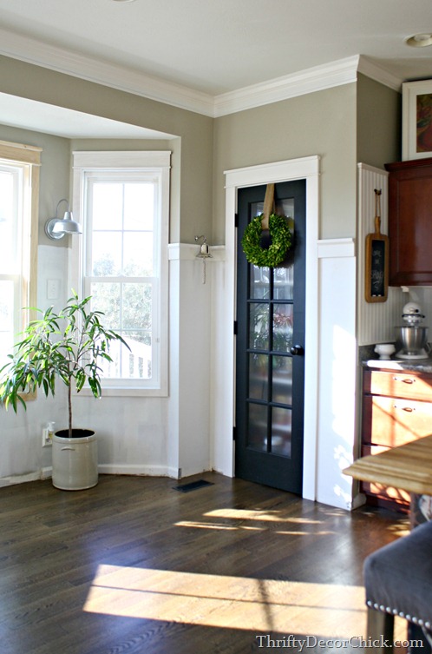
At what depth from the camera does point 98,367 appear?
4398 millimetres

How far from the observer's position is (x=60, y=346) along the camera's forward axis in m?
4.43

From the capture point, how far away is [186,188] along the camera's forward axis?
4656 mm

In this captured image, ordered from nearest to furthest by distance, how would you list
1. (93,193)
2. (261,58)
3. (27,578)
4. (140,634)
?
1. (140,634)
2. (27,578)
3. (261,58)
4. (93,193)

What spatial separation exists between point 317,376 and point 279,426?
532 mm

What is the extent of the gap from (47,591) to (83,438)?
1523mm

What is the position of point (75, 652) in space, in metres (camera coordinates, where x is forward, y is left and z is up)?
(2.41, 0.55, -1.27)

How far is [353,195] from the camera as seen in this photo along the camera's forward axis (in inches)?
157

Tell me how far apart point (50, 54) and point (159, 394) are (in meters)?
2.44

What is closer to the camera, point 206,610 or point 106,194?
point 206,610

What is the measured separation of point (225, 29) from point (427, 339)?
2.44 m

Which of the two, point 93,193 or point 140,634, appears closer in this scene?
point 140,634

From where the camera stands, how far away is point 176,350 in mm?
4633

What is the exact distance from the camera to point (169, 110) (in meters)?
4.55

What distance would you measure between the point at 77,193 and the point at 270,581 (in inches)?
121

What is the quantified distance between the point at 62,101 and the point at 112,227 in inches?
41.7

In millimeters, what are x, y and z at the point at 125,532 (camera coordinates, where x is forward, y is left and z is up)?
(3594, 527, -1196)

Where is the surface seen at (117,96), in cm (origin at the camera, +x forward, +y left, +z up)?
(424, 68, 158)

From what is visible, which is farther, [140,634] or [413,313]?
[413,313]

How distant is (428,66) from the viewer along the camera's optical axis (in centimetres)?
411

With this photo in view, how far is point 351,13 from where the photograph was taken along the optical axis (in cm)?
339

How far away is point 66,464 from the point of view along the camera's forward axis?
4297 mm

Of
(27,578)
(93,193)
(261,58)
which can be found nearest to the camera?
(27,578)
